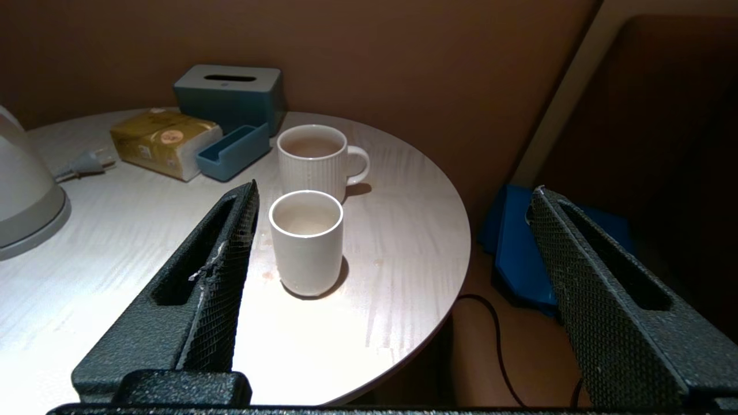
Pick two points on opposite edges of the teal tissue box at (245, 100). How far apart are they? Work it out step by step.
Actual size ≈ 18.5 cm
Opposite edges: (176, 97), (284, 103)
Size in pixels = sqrt((284 - 176)^2 + (103 - 97)^2) = 108 px
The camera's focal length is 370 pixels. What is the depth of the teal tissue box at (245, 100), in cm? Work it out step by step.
Distance from the camera = focal length * actual size / size in pixels = 370 * 18.5 / 108 = 63.4 cm
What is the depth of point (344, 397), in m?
0.332
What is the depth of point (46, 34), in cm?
66.9
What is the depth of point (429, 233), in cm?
50.4
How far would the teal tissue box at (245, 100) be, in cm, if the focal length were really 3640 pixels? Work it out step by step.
Distance from the camera = focal length * actual size / size in pixels = 3640 * 18.5 / 108 = 623.5 cm
